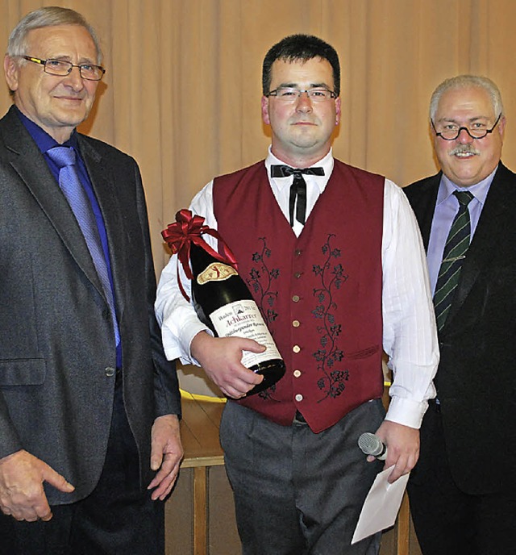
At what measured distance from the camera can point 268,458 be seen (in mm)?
1491

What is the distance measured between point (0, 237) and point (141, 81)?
1.43m

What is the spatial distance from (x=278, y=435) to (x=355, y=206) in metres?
0.48

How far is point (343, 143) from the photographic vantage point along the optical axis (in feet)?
9.46

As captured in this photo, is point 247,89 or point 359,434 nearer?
point 359,434

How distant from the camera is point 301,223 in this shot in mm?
1528

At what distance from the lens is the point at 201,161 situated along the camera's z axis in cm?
273

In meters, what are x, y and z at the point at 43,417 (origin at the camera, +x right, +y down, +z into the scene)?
(-0.39, 0.25, 1.36)

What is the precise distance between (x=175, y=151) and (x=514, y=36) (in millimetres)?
1455

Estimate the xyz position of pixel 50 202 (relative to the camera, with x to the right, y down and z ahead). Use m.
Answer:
(-0.38, -0.14, 1.38)

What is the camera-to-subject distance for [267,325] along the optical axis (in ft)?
4.89

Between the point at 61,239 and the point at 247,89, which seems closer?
the point at 61,239

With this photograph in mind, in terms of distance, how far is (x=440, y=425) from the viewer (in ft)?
5.52

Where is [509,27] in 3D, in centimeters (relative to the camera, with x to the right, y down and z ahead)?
(101, -100, 300)

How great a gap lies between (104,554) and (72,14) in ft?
3.55

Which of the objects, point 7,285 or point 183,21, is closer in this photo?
point 7,285

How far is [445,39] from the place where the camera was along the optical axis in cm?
295

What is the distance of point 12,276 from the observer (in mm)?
1339

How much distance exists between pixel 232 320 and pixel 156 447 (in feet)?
1.23

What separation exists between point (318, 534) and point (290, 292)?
488mm

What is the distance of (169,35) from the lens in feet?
8.59
